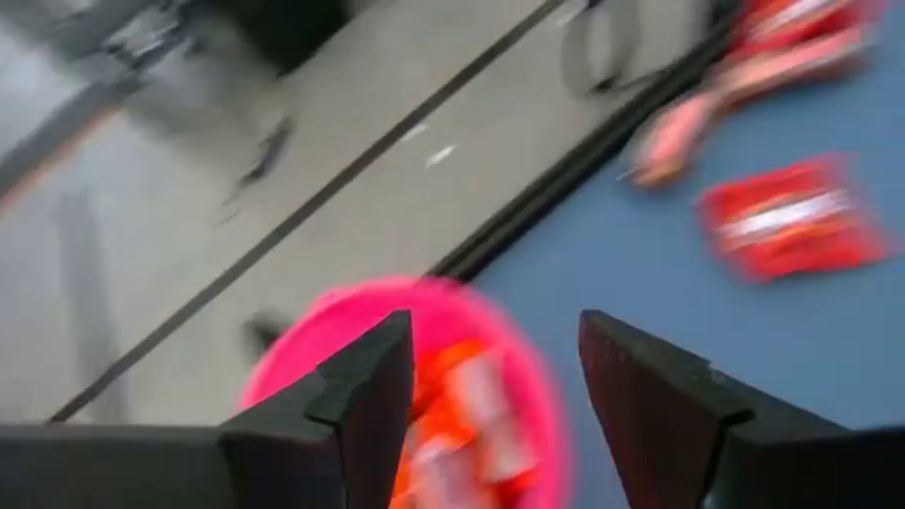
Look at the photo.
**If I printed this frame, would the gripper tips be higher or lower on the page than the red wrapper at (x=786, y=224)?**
Lower

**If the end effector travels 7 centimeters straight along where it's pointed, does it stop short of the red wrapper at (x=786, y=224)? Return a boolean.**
True

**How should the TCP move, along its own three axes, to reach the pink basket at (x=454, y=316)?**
1.1 centimeters to the left, 4.5 centimeters down and 9.9 centimeters forward

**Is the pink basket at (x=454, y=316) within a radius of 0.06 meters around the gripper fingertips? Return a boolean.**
False

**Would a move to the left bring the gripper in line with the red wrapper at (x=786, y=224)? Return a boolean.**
False

